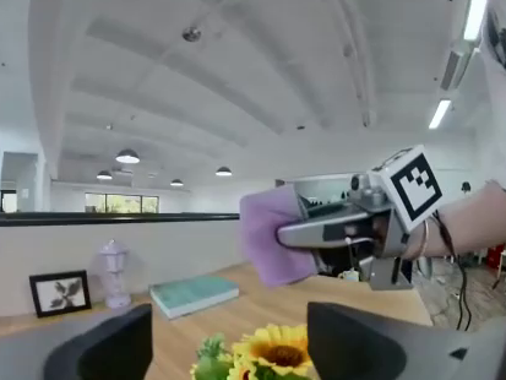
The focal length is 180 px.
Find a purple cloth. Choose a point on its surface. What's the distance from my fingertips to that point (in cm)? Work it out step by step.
Where the fingertips would meet: pixel (242, 301), depth ≈ 11.0 cm
Purple cloth: pixel (268, 210), depth ≈ 22.1 cm
Ahead = object depth - fingertip depth = 22.1 - 11.0 = 11.1 cm
Right of the fingertips ≈ 4.0 cm
Down from the fingertips ≈ -6.1 cm
Distance = √(ahead² + right² + down²) = √(11.1² + 4.0² + (-6.1)²) = 13.3 cm
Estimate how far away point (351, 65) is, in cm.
224.2
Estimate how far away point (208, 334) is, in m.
0.371
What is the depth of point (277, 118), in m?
4.476
